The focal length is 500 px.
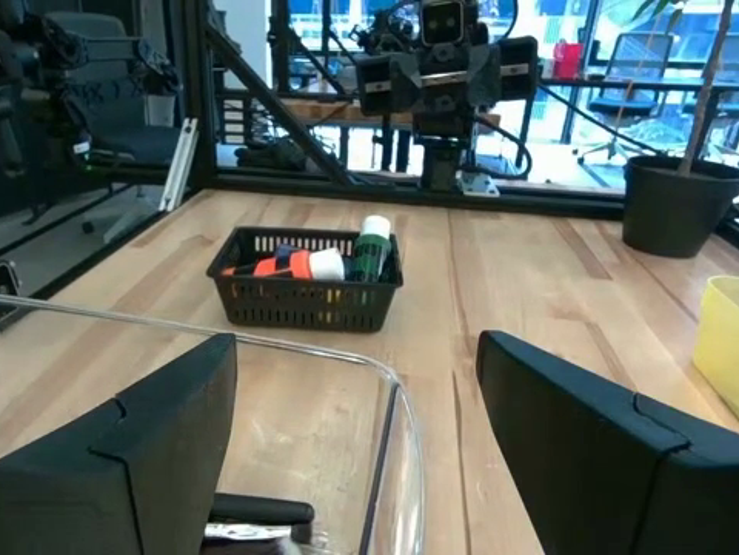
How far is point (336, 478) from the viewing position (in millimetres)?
283

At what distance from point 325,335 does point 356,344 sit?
28 millimetres

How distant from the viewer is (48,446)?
57mm

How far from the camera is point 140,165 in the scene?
0.806 m

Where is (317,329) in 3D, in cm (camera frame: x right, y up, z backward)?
(-4.4, -4.3, -42.1)

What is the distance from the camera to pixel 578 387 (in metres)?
0.083

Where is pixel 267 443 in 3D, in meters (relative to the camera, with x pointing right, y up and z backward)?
(-0.063, -0.101, -0.302)

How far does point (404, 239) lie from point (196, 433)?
54.9 cm

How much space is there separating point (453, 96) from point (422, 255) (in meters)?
0.178

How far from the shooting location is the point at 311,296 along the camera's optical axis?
1.311 feet

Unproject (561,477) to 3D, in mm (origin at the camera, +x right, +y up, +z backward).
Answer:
(32, -33, -86)

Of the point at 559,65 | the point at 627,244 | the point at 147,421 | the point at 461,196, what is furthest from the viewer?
the point at 559,65

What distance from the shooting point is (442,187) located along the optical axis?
2.414 feet

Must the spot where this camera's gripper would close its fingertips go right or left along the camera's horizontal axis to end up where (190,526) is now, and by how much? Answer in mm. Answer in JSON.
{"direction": "left", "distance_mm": 29}

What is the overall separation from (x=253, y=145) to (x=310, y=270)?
55.8cm

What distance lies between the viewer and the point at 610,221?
28.68 inches

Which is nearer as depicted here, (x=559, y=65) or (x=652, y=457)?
(x=652, y=457)

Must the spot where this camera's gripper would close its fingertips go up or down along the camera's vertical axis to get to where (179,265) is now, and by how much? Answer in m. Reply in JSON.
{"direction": "up", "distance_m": 0.031}

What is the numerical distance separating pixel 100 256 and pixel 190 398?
1.714 feet

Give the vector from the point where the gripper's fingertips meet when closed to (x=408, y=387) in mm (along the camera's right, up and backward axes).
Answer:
(27, -60, -254)

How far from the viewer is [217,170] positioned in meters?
0.774

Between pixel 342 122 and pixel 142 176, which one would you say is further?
pixel 342 122

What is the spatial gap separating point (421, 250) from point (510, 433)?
49.1 cm

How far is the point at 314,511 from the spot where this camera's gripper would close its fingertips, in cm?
18.8

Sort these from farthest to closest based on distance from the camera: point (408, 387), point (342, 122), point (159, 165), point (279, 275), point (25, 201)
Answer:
point (25, 201)
point (342, 122)
point (159, 165)
point (279, 275)
point (408, 387)

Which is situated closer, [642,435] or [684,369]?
[642,435]

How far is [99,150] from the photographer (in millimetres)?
800
